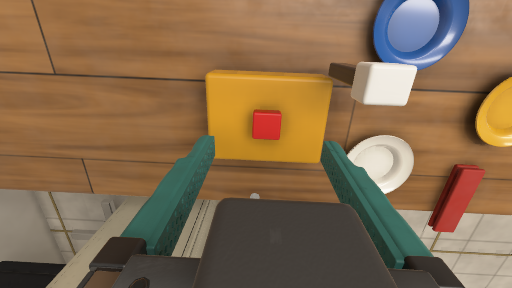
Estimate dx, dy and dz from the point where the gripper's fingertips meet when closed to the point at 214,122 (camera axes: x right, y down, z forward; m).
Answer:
(-0.065, -0.032, 0.126)

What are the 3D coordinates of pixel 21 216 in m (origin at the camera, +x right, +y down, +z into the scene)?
(-1.363, 0.421, 1.282)

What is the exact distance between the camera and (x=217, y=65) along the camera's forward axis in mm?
313

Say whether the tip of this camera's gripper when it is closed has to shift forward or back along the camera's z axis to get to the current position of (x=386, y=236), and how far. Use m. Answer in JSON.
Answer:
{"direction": "back", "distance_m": 0.086}

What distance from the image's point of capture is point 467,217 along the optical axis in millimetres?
1315

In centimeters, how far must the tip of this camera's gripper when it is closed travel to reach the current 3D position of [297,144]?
14.3

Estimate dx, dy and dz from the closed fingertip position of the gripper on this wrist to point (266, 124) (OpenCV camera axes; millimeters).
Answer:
(4, -27, 107)

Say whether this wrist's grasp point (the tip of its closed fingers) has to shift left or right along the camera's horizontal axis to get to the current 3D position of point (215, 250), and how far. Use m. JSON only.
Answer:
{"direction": "left", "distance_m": 0.016}

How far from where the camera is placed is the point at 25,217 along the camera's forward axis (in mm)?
1305

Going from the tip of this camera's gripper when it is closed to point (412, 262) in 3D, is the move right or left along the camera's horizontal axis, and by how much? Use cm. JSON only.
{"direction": "right", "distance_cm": 4.1}

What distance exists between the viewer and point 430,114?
1.086ft

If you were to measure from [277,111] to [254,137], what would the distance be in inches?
1.73

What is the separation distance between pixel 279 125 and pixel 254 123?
31 millimetres

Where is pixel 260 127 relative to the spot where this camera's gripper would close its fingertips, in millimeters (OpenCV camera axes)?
(-4, -24, 109)

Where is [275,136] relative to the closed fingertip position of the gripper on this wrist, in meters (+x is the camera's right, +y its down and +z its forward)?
(0.016, -0.013, 0.113)

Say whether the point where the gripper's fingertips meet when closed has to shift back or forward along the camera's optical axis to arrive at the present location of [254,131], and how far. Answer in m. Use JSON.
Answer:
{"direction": "forward", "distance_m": 0.111}

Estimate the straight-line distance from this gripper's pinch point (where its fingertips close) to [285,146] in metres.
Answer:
0.141

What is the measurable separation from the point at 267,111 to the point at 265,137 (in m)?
0.033

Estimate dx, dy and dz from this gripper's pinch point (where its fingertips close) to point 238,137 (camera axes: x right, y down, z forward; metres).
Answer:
(-0.033, -0.012, 0.134)

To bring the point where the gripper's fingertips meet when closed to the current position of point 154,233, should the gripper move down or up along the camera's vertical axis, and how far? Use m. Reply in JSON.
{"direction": "down", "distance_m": 0.029}
